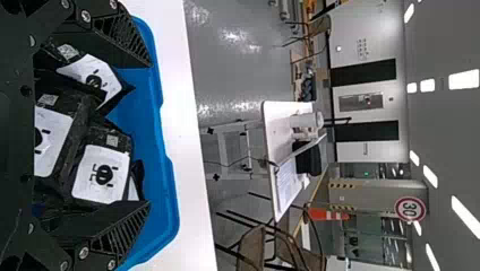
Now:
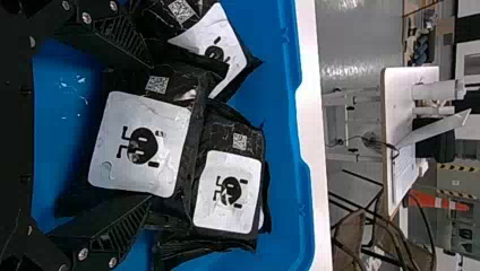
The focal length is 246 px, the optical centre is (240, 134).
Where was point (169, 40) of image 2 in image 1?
[57, 69]
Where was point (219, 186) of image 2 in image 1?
[94, 171]
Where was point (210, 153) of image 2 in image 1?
[87, 147]
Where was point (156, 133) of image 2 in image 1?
[42, 131]
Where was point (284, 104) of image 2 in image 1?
[151, 116]
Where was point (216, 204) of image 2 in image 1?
[92, 184]
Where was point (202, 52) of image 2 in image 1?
[83, 78]
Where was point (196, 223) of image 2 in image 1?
[74, 195]
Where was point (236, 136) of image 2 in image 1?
[109, 136]
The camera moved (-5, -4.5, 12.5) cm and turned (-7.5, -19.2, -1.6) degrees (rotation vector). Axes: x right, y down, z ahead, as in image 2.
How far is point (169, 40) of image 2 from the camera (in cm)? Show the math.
Same point in image 1: (57, 69)
Lens distortion: small
Without the rotation = (57, 69) rotated by (7.5, 19.2, 1.6) degrees = (160, 43)
Parallax in x = 160 - 169 = -9 px, too small to triangulate
Depth: about 17.3 cm
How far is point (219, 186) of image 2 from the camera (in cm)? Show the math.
Same point in image 1: (94, 171)
Lens distortion: small
Without the rotation = (94, 171) rotated by (7.5, 19.2, 1.6) degrees = (190, 133)
Parallax in y = 133 - 186 = -53 px
Pixels from centre = 133 - 134 = -1 px
Depth = (focal length * move down - pixels from centre * move ahead) / parallax = (246 * (-4.5) - (-1) * 12.5) / (-53) = (-1107 - (-12.5)) / (-53) = -1094.5 / (-53) = 20.7 cm
